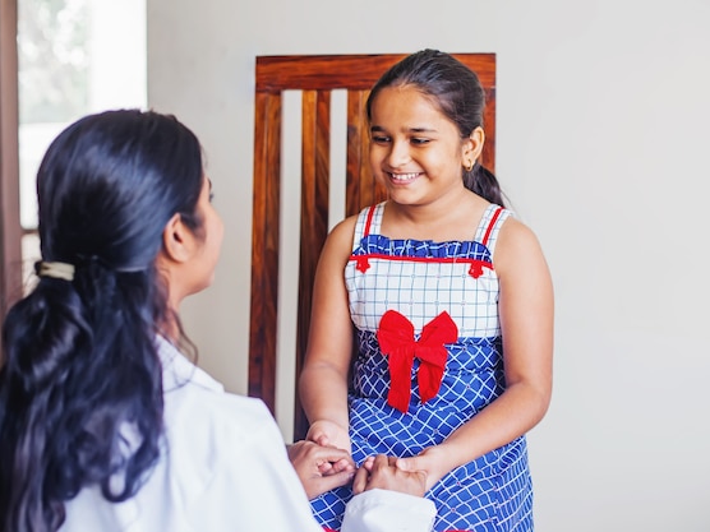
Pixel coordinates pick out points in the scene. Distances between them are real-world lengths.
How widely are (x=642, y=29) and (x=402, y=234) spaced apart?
0.63 meters

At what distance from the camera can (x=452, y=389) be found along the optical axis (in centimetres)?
139

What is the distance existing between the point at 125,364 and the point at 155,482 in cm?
11

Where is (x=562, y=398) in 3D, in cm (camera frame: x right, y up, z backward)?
(41, -26, -185)

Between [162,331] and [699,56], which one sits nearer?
[162,331]

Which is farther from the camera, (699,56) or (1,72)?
(1,72)

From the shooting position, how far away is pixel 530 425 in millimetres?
1355

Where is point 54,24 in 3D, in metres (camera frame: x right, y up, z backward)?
(-1.37, 1.10, -4.29)

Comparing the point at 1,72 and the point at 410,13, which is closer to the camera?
the point at 410,13

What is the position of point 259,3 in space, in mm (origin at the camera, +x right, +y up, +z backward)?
(-191, 528, -1888)

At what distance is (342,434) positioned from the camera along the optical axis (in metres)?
1.32

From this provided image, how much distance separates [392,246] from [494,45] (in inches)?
21.6

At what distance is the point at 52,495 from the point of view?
88 cm

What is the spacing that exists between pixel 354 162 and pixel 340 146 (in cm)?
23

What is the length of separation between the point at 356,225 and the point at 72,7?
3307 millimetres

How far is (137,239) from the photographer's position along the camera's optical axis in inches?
35.6

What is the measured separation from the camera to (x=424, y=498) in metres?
1.19

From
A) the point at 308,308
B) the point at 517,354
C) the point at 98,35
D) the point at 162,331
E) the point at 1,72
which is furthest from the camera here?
the point at 98,35

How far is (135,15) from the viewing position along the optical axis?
452 cm

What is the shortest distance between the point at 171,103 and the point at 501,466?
3.53 feet

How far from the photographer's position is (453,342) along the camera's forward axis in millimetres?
1397

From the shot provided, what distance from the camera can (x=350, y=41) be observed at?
6.08 feet

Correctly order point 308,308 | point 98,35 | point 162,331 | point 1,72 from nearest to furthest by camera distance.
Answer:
point 162,331, point 308,308, point 1,72, point 98,35
